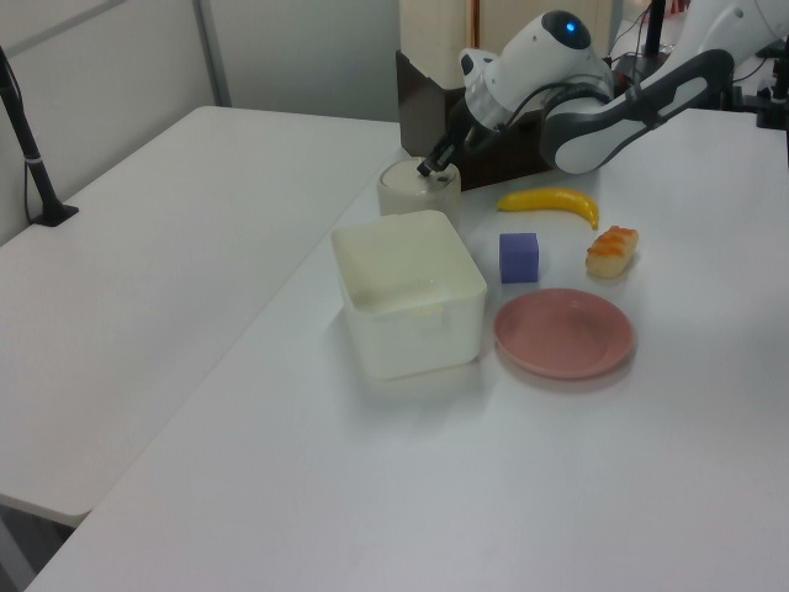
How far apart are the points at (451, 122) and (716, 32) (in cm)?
38.9
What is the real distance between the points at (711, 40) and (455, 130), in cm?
37.9
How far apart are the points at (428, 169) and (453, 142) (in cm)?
10.1
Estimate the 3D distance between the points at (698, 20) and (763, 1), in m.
0.072
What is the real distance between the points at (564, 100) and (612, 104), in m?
0.073
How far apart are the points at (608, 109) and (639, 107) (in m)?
0.040
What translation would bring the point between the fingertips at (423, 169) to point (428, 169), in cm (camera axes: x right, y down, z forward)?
0.7, 0.4, -2.4
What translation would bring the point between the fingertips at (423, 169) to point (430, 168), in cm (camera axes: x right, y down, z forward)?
1.1, 0.3, -2.8
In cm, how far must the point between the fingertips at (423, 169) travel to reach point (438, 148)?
7.2
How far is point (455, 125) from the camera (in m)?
1.137
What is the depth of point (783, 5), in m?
0.865
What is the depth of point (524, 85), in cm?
102.8
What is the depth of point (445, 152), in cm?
116.4
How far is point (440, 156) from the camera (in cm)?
116.7
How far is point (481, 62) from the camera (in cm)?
110.5
